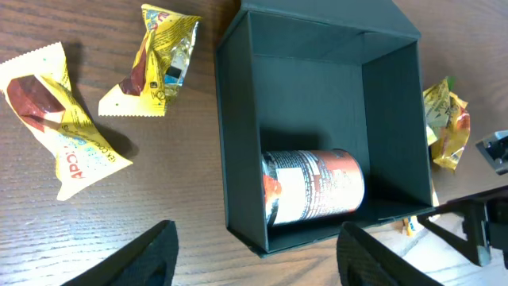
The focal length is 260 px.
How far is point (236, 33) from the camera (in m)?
0.209
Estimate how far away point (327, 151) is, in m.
0.247
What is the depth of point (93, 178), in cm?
18.9
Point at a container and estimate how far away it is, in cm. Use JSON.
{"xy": [238, 159], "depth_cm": 22.1}
